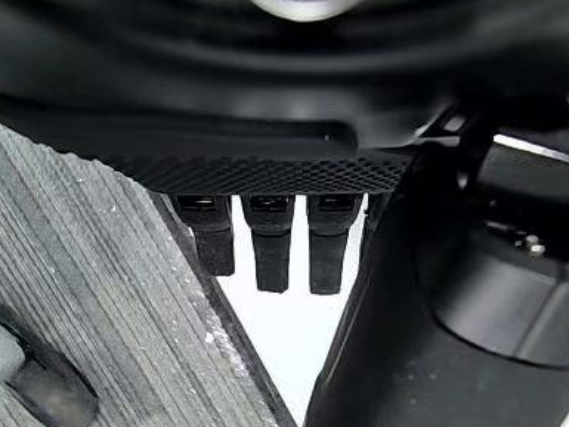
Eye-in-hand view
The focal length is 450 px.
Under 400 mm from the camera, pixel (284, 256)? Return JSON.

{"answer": true}

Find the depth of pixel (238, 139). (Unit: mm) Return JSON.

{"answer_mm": 63}

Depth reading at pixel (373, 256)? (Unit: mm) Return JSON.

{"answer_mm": 61}

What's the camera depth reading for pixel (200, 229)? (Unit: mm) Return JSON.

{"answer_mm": 152}

